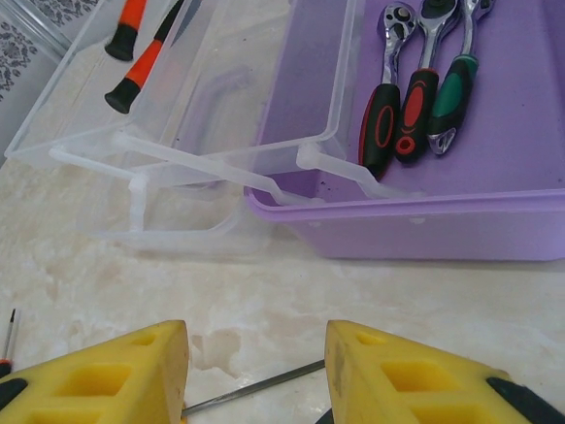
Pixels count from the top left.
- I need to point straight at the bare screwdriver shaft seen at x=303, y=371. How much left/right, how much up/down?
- Right 0.026 m, down 0.104 m
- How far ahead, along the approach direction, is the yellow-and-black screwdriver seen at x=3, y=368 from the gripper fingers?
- 0.163 m
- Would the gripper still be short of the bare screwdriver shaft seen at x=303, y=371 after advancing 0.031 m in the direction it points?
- Yes
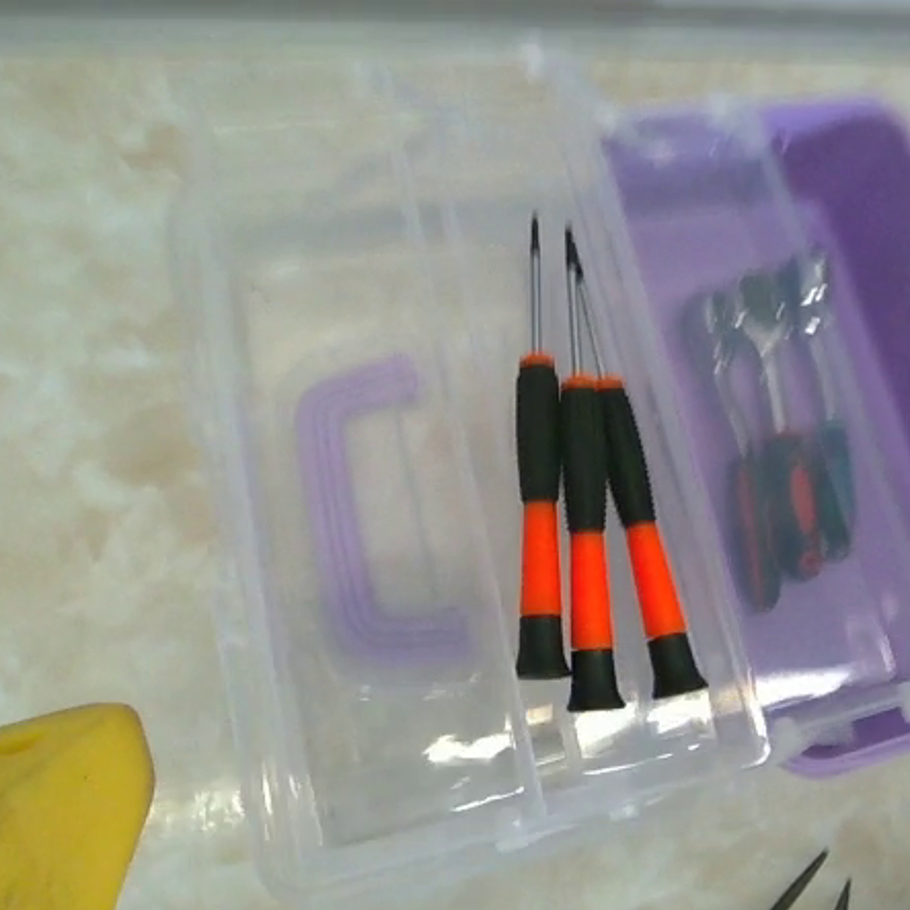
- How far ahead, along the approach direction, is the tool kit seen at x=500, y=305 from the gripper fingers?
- 0.302 m
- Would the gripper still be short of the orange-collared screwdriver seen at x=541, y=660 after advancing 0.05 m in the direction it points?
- Yes
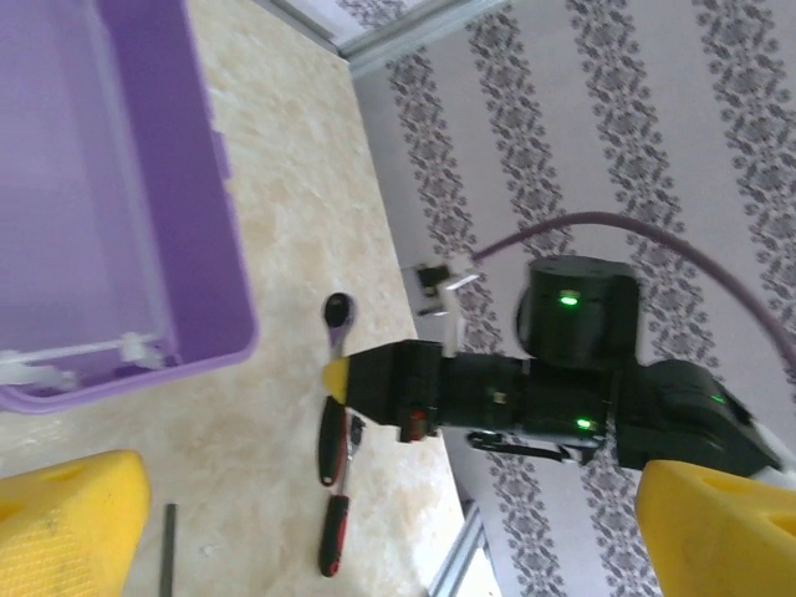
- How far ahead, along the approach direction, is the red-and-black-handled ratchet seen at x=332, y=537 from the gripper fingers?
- 0.221 m
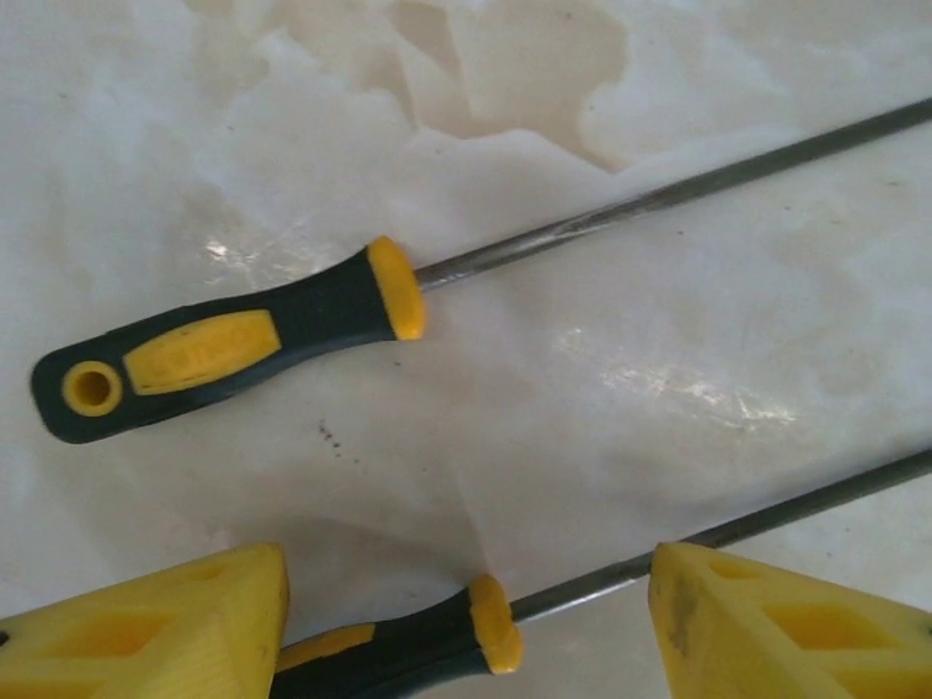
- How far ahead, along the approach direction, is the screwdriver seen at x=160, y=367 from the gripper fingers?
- 0.007 m
